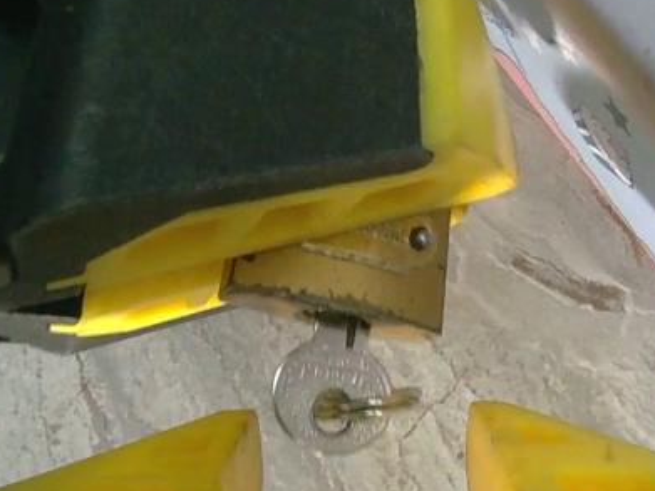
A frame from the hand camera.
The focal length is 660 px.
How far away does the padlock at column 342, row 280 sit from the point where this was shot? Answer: 84 millimetres
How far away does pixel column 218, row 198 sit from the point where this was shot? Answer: 55 millimetres
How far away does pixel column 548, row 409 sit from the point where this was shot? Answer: 135 millimetres
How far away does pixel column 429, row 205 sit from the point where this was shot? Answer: 84 millimetres
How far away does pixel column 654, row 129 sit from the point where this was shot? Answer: 88 millimetres
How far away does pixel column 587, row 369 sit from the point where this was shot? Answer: 134 millimetres
